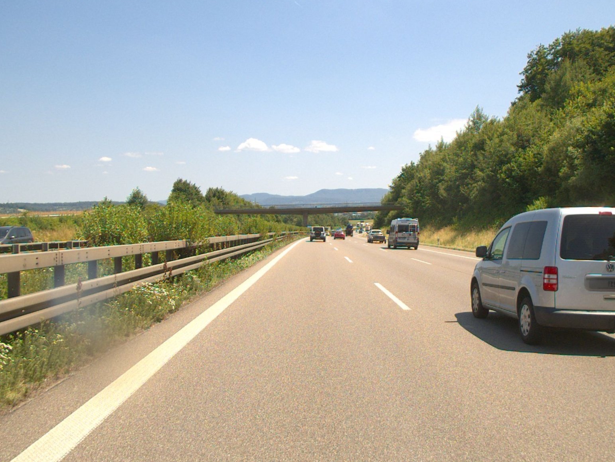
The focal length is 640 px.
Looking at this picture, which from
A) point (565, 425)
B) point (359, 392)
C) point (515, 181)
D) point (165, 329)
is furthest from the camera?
point (515, 181)

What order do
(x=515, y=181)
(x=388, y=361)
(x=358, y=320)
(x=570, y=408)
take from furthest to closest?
(x=515, y=181), (x=358, y=320), (x=388, y=361), (x=570, y=408)

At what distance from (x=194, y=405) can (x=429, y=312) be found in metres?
7.12

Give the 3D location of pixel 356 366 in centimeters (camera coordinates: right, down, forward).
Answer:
(53, 141, 705)

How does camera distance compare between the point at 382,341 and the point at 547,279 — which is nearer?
the point at 547,279

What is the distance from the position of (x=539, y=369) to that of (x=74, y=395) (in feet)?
15.8

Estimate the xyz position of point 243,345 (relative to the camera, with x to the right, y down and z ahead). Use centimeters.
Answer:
(-82, 140, 837)

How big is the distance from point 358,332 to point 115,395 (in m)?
4.30

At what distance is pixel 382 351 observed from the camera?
797 cm

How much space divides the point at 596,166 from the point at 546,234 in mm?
39586

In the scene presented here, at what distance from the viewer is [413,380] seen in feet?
21.2

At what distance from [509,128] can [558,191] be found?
19.5 meters

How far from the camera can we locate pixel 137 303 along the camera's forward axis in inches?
393

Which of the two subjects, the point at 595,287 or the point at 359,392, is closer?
the point at 359,392

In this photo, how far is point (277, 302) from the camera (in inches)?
519

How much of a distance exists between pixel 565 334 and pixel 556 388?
1.54 metres

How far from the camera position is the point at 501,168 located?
70455 millimetres

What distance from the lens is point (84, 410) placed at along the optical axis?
5.30 metres

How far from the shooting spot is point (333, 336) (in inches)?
357

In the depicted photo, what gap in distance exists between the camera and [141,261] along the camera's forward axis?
1278 cm

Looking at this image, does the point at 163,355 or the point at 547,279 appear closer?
the point at 163,355

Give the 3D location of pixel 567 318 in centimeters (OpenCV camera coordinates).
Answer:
(307, 99, 753)

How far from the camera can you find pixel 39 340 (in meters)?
6.65
